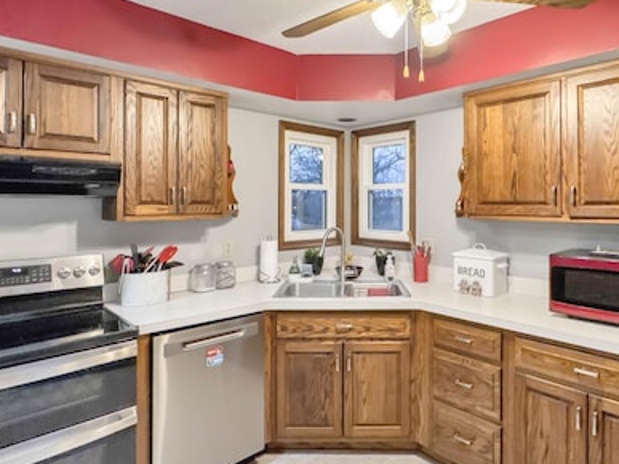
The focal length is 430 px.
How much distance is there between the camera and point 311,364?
252cm

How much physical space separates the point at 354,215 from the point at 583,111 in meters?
1.92

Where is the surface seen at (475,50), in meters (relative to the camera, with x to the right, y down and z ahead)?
(0.93, -1.01, 2.23)

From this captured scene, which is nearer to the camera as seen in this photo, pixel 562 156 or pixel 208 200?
pixel 562 156

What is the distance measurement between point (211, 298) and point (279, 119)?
56.4 inches

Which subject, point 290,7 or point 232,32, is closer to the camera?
point 290,7

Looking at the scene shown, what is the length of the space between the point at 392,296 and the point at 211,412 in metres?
1.16

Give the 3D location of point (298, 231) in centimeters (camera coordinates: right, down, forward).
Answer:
(-7, -2, 341)

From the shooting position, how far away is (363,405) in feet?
8.28

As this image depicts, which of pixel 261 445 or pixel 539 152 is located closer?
pixel 539 152

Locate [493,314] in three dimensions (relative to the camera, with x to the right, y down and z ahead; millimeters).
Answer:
(929, 408, 2085)

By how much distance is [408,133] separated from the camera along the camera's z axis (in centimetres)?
313

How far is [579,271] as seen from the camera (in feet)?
6.28

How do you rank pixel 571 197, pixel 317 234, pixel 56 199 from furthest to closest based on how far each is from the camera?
pixel 317 234 > pixel 56 199 > pixel 571 197

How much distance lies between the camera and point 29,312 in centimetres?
222

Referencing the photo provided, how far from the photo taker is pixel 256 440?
2514 millimetres

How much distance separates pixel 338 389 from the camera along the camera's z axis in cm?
252

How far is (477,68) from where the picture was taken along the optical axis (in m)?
2.23

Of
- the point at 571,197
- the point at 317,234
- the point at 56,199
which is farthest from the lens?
the point at 317,234

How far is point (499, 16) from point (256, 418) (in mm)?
2556

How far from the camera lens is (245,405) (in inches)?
96.2

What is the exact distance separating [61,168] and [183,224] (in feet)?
3.06

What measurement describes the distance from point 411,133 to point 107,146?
6.60 feet
